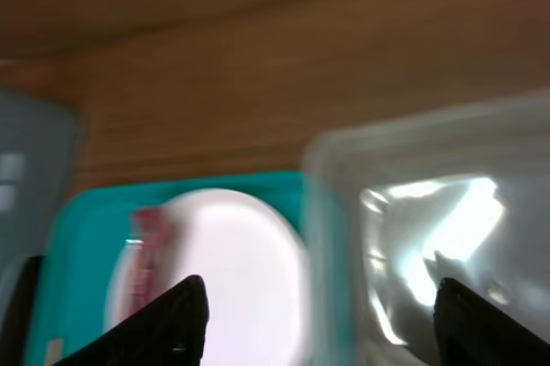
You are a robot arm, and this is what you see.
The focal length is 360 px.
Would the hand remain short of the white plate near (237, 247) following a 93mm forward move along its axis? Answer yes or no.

yes

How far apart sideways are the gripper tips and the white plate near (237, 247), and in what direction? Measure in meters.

Measured left/right from the fingertips, the white plate near (237, 247) sits 0.073m left.

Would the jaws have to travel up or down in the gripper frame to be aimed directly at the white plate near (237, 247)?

In gripper coordinates, the vertical direction toward the white plate near (237, 247) is down.

